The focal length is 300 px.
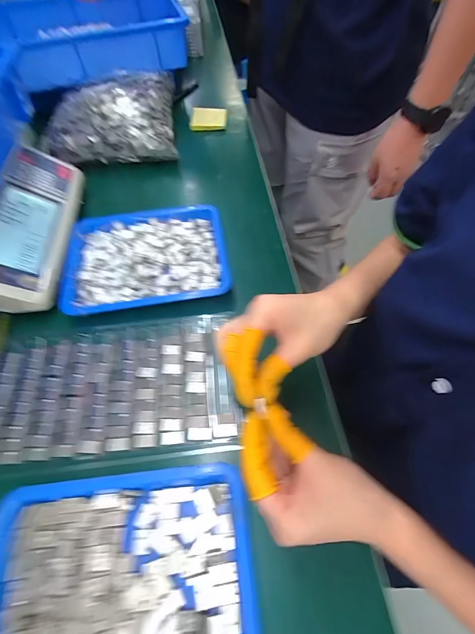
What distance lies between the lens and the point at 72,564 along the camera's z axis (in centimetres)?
25.5

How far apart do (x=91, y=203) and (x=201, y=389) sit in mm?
459

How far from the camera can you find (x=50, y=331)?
0.38 metres

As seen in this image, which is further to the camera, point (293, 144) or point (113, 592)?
point (293, 144)

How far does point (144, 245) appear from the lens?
0.44 m

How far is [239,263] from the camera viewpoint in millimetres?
432

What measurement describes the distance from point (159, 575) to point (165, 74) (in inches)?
31.71

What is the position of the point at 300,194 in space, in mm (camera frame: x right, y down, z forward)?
(146, -287, 702)

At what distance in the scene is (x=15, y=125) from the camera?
1.607ft

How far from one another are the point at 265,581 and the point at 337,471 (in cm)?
12.3

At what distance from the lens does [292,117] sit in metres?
0.59

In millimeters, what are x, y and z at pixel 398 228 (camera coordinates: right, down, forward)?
(169, -93, 315)

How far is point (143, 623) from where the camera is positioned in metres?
0.24

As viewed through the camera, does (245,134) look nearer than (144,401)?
No

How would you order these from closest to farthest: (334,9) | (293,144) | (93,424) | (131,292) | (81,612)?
1. (81,612)
2. (93,424)
3. (131,292)
4. (334,9)
5. (293,144)

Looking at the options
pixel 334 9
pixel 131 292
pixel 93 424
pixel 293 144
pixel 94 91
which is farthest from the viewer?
pixel 293 144

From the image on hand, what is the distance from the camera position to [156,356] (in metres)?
0.36

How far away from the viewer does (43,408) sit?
32.7 centimetres

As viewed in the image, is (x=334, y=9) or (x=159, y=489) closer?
(x=159, y=489)

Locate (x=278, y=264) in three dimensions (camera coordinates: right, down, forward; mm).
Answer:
(61, -78, 446)

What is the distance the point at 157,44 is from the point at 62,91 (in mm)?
270

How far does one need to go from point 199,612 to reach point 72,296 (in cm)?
35.1

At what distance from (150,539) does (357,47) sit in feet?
2.27
